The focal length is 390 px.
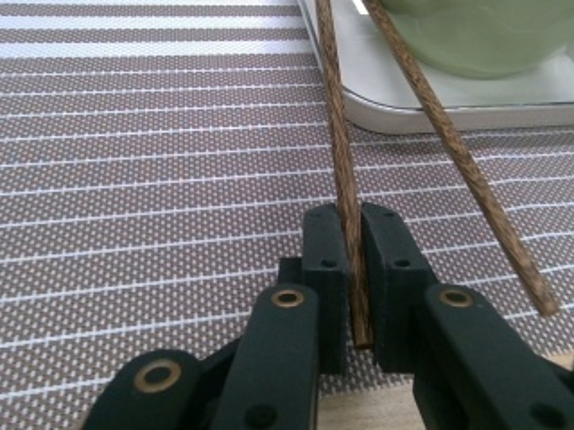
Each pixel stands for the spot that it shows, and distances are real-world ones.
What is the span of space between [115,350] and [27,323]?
2.6 cm

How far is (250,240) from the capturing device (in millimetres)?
127

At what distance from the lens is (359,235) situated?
93 mm

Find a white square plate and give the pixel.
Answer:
(501,103)

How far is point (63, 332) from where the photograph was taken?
10.8 centimetres

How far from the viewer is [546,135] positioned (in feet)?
0.54

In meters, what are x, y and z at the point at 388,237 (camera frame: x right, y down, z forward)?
(0.022, 0.005, 0.084)

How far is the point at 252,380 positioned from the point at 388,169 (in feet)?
0.36

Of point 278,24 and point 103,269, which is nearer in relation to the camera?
point 103,269

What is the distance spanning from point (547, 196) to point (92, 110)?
181 mm

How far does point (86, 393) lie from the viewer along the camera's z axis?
3.93 inches

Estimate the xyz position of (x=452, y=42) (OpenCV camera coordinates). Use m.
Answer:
(0.070, -0.073, 0.159)

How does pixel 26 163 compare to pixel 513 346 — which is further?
pixel 26 163

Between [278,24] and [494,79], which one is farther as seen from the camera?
[278,24]

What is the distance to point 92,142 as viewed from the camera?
0.15 metres

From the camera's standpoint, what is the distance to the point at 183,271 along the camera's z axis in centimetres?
11.9

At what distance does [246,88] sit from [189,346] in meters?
0.11

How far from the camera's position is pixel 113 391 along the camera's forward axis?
2.18 inches
